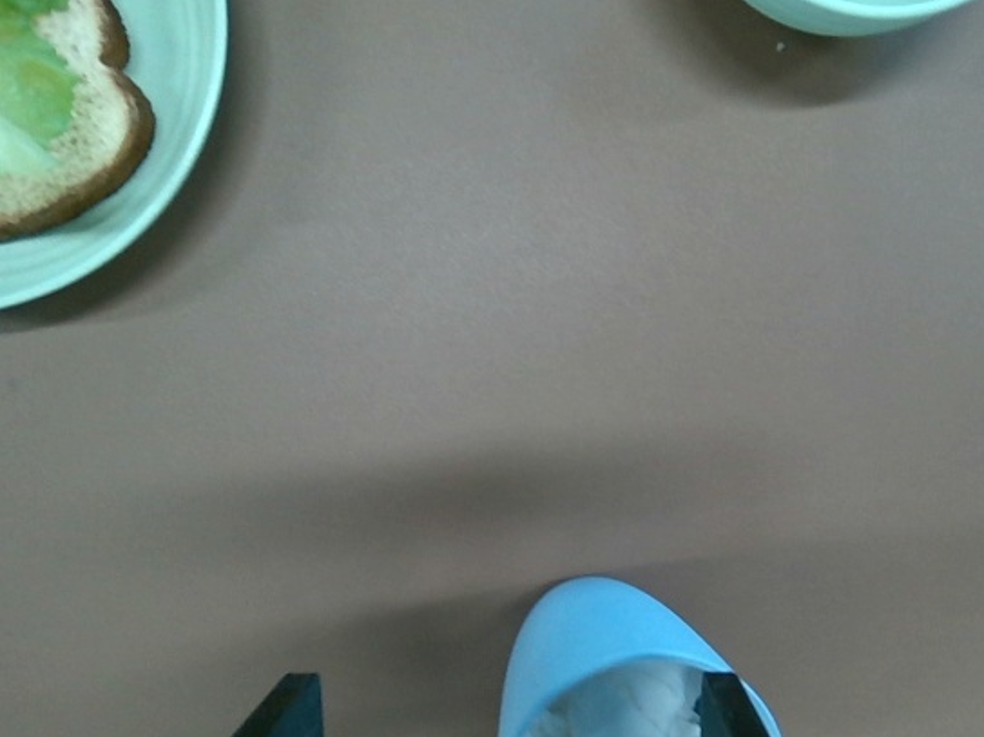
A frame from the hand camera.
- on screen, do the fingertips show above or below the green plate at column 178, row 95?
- In the image, the fingertips are below the green plate at column 178, row 95.
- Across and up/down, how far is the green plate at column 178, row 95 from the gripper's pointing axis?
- You'd move 12.0 cm to the left and 17.0 cm up.
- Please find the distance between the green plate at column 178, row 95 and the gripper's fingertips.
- 22.6 cm in a straight line.
